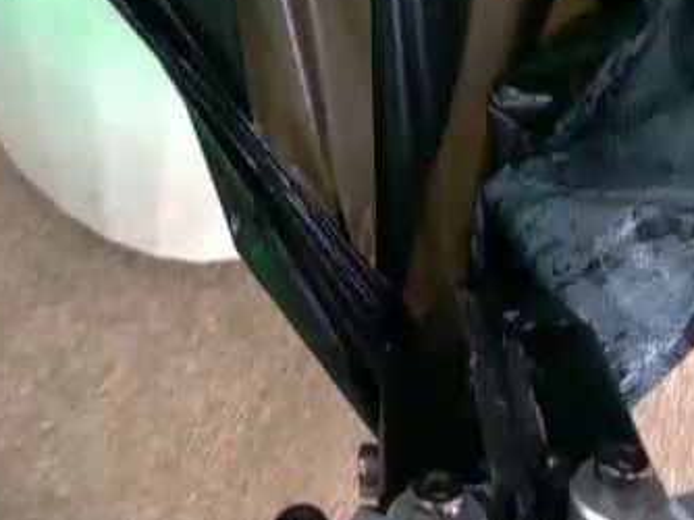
farther from lens, the surface at 23,454 or the surface at 564,506: The surface at 23,454.
distance from camera to the surface at 586,473: 0.088m.
farthest of the surface at 449,383 and the surface at 75,308: The surface at 75,308.
spatial distance the surface at 564,506 to the surface at 75,308: 0.251m.
sensor-to-surface at 57,383 distance: 0.285m.
the surface at 113,319 range from camera: 0.299m.
